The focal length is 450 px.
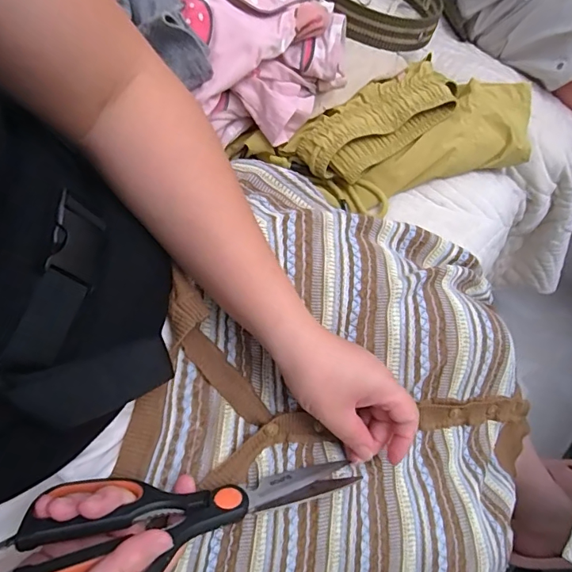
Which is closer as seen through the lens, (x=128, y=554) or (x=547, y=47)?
(x=128, y=554)

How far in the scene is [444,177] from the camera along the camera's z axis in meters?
0.490

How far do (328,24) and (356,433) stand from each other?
0.385 m

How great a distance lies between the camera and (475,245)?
1.616 ft

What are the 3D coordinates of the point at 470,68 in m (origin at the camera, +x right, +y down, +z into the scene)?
(0.236, -0.276, 0.587)

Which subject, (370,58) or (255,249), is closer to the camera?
(255,249)

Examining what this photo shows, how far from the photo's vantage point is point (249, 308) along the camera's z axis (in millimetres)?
310

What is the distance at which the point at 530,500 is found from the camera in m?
0.566

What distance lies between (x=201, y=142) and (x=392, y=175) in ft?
0.822

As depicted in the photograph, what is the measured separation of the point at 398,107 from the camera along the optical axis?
0.486 metres

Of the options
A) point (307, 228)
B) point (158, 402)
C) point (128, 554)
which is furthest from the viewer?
point (307, 228)

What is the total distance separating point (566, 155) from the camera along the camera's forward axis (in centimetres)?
55.2

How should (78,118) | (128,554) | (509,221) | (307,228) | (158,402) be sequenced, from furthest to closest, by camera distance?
(509,221)
(307,228)
(158,402)
(78,118)
(128,554)

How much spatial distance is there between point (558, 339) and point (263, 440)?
747 mm

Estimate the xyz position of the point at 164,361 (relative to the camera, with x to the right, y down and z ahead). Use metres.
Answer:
(-0.081, 0.051, 0.304)

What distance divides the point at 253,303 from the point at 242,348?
0.079 meters

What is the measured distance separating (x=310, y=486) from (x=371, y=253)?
0.671 feet

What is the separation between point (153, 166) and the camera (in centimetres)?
28.9

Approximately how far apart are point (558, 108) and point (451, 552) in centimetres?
53.0

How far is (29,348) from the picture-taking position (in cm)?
25.8

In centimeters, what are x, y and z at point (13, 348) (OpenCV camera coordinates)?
(-14.8, 3.4, 25.2)

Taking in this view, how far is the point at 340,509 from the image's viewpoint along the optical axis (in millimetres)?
329

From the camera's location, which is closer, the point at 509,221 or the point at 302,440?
the point at 302,440
